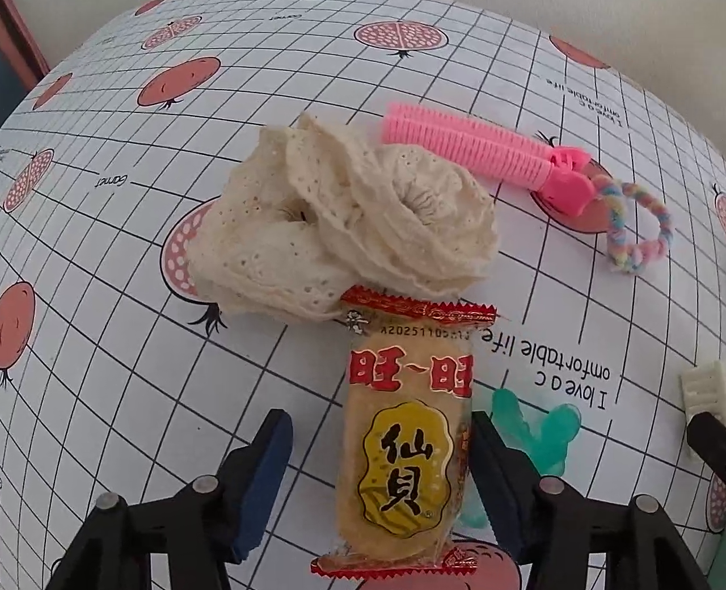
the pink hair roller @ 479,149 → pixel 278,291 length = 0.108 m
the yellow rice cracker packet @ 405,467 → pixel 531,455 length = 0.052 m
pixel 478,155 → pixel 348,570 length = 0.170 m
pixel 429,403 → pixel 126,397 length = 0.128 m
